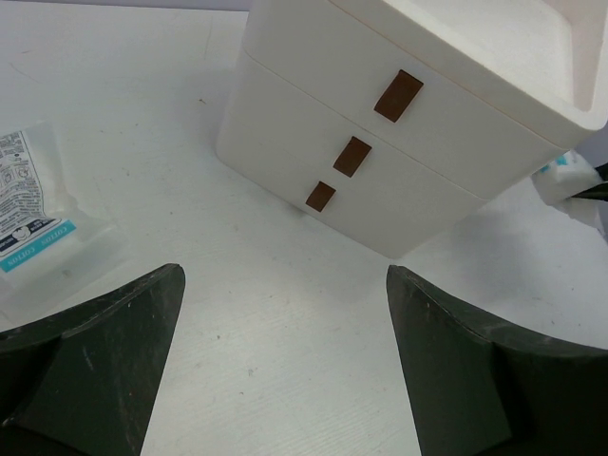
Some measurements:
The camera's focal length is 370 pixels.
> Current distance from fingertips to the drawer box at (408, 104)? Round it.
8 in
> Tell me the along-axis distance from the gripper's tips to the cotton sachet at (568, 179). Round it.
8 in
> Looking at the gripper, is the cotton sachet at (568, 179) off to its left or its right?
right
